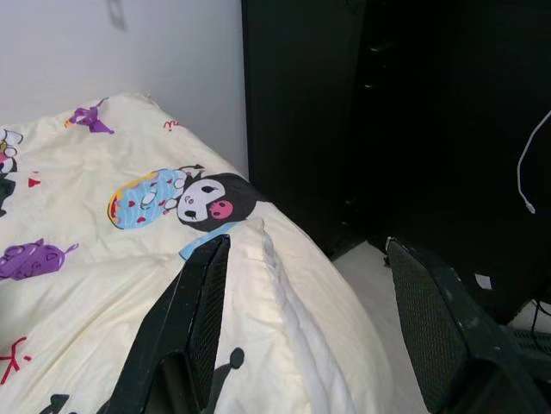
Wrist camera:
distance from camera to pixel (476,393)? Looks like 6.9 cm.
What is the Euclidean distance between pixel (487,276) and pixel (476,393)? Straight line: 96.7 cm.
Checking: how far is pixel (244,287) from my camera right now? 37.1 cm, roughly.
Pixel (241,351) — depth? 32.9 cm.
